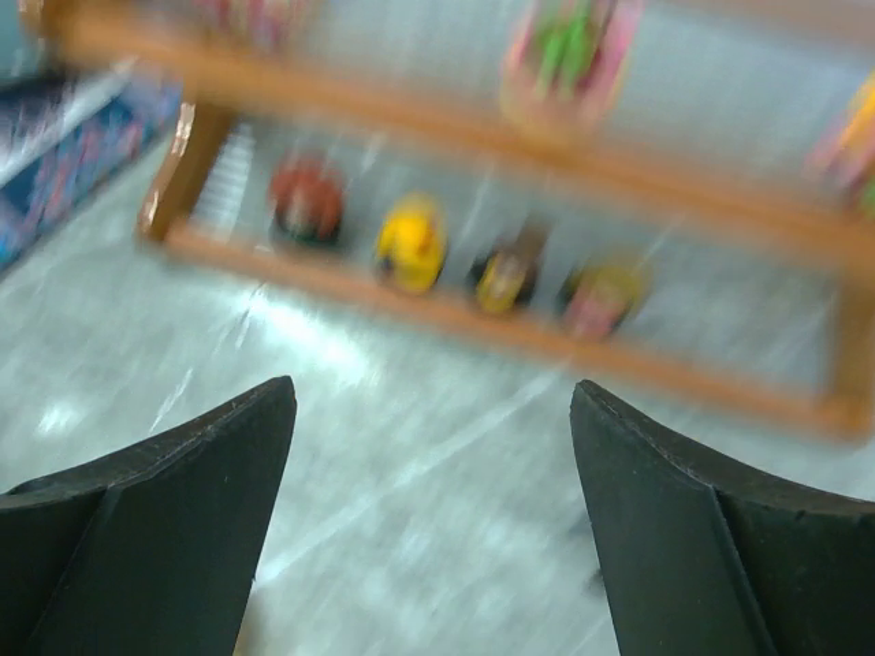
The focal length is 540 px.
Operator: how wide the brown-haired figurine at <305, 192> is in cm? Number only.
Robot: 4.4
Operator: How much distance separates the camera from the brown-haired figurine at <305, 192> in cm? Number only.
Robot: 31.2
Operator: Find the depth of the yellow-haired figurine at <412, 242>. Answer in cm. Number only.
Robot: 30.1
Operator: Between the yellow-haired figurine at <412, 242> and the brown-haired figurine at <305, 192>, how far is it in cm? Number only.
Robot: 7.1
